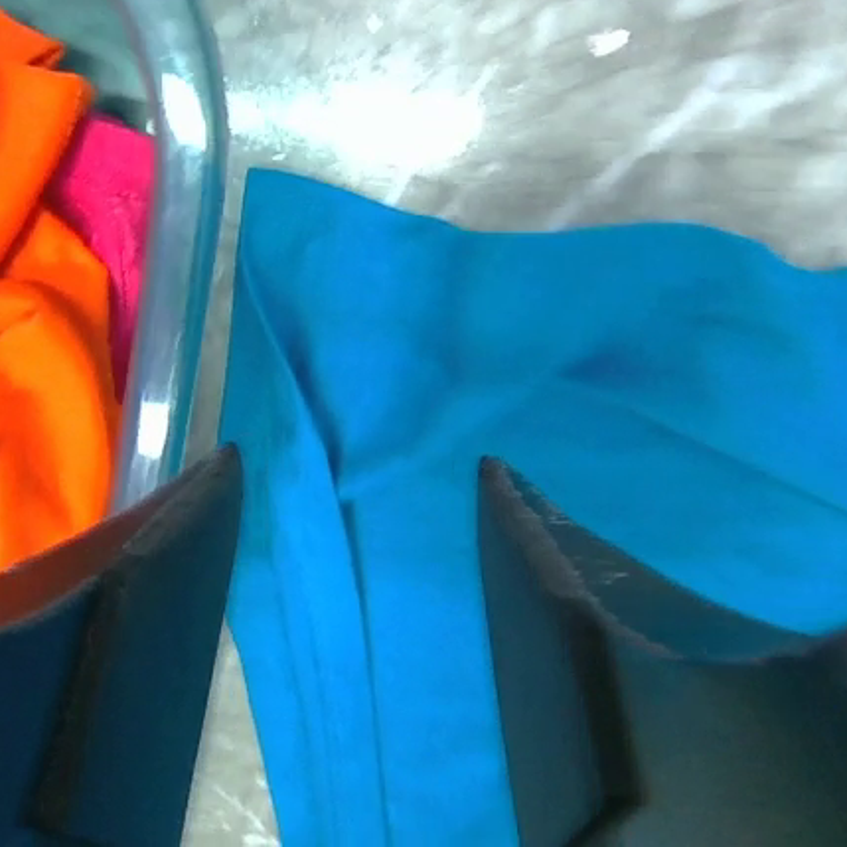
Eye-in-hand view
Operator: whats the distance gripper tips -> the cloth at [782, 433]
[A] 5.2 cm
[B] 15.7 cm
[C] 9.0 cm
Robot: [B] 15.7 cm
